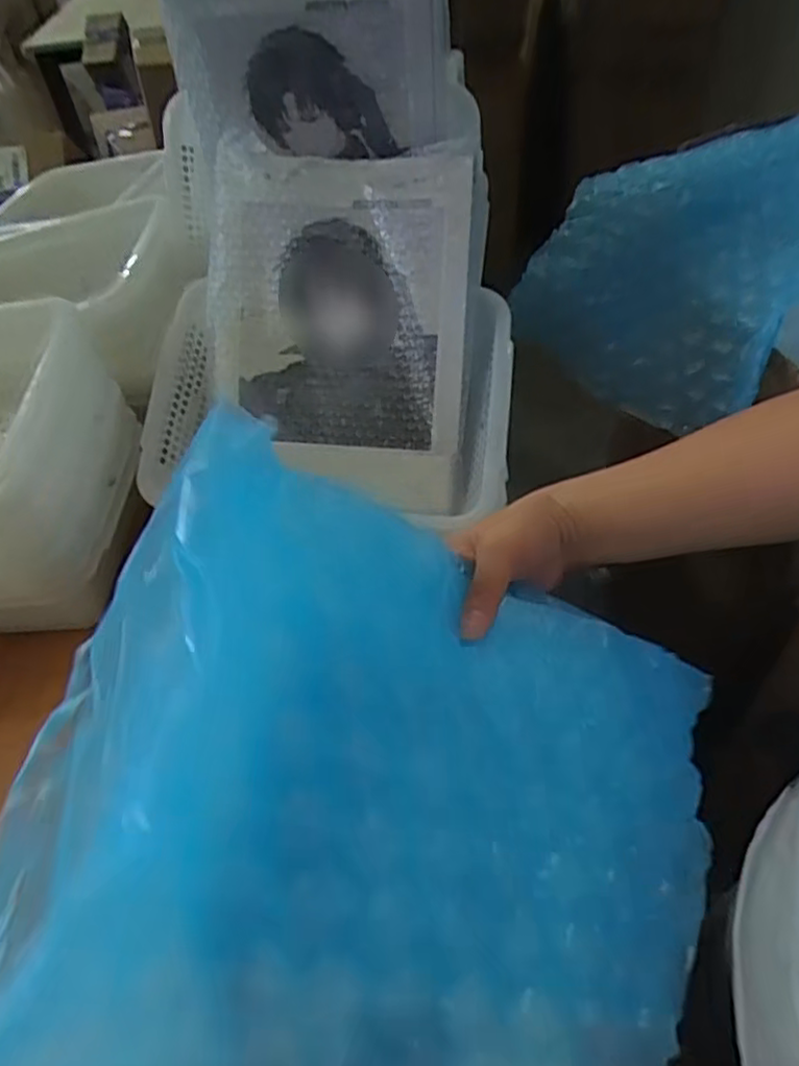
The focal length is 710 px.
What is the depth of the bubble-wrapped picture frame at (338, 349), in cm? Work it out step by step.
Edges: (415, 154), (417, 515)
Actual size ~ 35.5 cm
Apparent size = sqrt((417 - 415)**2 + (515 - 154)**2) = 361 px
Distance = focal length * actual size / apparent size = 710 * 35.5 / 361 = 69.8 cm
